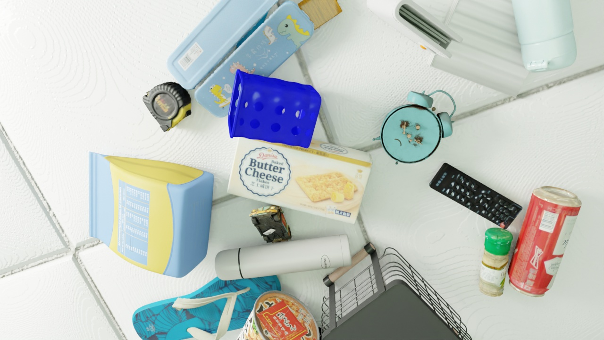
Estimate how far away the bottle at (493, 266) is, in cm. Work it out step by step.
Edges: (500, 227), (491, 296)
Physical size ~ 11.3 cm
Apparent size = sqrt((500 - 491)**2 + (296 - 227)**2) = 70 px
Focal length ~ 430 px
Depth = focal length * physical size / apparent size = 430 * 11.3 / 70 = 69.4 cm
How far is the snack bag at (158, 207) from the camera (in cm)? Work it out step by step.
Edges: (89, 213), (211, 213)
Physical size ~ 19.6 cm
Apparent size = 211 - 89 = 122 px
Depth = focal length * physical size / apparent size = 430 * 19.6 / 122 = 69.1 cm
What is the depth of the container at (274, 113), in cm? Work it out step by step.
Edges: (230, 101), (317, 117)
Physical size ~ 12.7 cm
Apparent size = sqrt((317 - 230)**2 + (117 - 101)**2) = 88 px
Depth = focal length * physical size / apparent size = 430 * 12.7 / 88 = 62.1 cm
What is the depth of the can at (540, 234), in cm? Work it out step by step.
Edges: (560, 188), (525, 294)
Physical size ~ 17.5 cm
Apparent size = sqrt((560 - 525)**2 + (294 - 188)**2) = 112 px
Depth = focal length * physical size / apparent size = 430 * 17.5 / 112 = 67.2 cm
